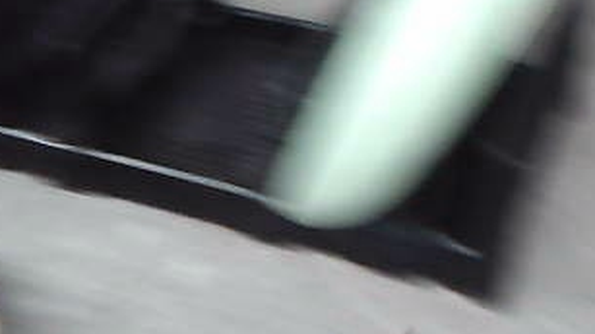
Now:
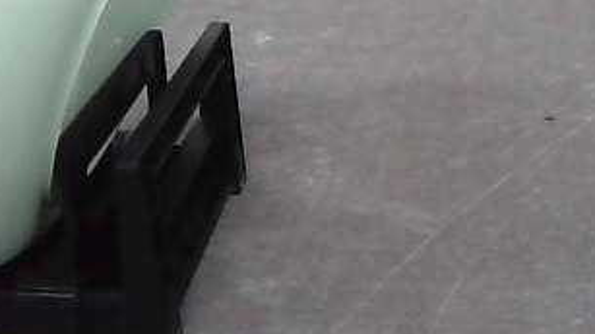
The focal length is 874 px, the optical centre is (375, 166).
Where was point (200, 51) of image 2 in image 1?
out of view
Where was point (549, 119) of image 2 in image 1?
out of view
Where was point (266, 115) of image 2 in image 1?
out of view
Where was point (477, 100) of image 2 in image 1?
out of view
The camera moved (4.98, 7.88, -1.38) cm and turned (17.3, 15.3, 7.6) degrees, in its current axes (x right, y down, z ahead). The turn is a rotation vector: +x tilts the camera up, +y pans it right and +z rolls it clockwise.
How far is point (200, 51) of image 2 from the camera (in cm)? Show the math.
In image 1: out of view, so can't triangulate
Depth by eye ≈ 34.0 cm
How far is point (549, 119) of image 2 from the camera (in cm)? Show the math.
In image 1: out of view, so can't triangulate
Depth by eye ≈ 45.4 cm
